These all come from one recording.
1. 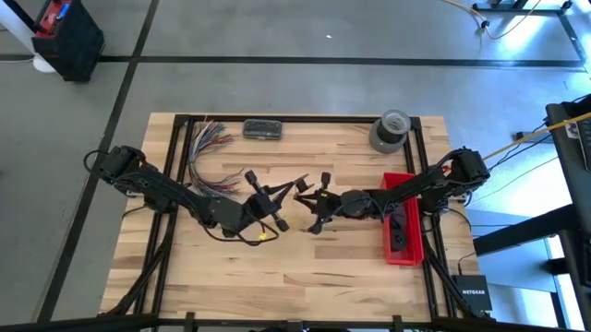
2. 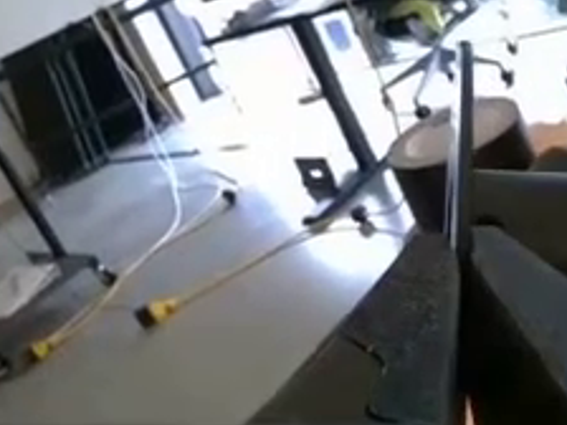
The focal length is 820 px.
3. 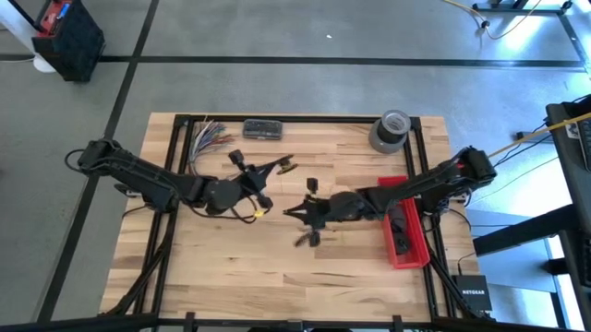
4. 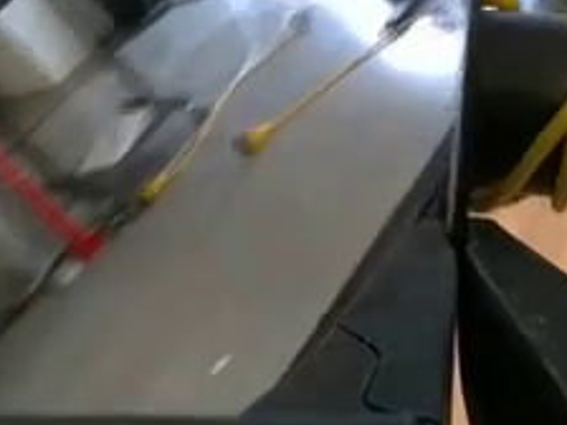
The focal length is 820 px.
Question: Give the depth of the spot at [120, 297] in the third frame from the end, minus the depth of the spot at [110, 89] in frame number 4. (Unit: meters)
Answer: -1.1

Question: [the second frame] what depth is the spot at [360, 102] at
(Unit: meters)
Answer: 3.3

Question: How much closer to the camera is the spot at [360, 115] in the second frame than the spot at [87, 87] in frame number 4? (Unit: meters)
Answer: 1.1

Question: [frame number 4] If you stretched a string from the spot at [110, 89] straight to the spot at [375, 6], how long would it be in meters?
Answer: 1.5

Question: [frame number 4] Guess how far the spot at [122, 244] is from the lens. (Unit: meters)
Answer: 3.1

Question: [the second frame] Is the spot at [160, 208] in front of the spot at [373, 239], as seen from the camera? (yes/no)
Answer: no

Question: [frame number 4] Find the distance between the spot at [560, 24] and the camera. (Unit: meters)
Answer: 0.1

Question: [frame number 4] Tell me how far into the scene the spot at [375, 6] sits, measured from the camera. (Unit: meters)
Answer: 3.4

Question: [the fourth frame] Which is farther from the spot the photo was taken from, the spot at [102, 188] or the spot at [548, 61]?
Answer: spot at [102, 188]

